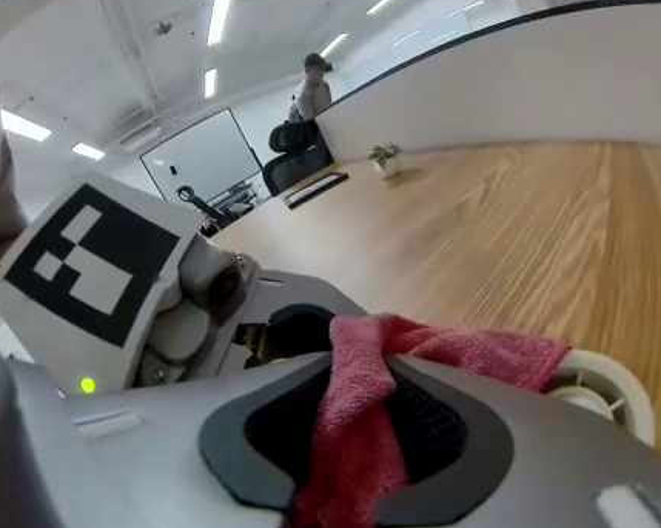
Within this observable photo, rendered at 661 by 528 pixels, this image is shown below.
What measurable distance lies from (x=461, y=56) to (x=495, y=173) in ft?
1.00

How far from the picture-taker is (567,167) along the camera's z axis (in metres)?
0.22

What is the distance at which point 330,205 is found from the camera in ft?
1.77

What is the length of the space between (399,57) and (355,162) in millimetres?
5266

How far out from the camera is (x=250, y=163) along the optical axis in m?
2.69

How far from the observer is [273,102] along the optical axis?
5.17m

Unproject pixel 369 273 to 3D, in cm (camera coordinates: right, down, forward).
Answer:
(4.5, 1.1, 27.3)

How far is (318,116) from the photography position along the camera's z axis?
927mm

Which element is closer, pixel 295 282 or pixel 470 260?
pixel 295 282

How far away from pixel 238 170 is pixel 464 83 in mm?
2787

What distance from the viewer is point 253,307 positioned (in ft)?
0.43

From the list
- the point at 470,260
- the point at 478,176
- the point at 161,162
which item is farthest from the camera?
the point at 161,162

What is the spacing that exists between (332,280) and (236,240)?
1.692 ft

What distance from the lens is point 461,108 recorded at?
42.5 cm

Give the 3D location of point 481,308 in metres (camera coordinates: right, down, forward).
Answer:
(0.118, 0.037, 0.159)

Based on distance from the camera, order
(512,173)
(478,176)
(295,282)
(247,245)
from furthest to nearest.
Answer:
(247,245) → (478,176) → (512,173) → (295,282)

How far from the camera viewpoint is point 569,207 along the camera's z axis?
0.17 metres

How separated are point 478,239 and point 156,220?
0.27m

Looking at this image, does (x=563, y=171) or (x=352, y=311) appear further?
(x=563, y=171)

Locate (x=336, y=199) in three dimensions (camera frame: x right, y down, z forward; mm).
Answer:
(13, -160, 563)

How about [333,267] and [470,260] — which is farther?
[333,267]

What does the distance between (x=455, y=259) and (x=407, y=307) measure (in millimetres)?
73

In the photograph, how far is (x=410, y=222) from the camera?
1.038 ft
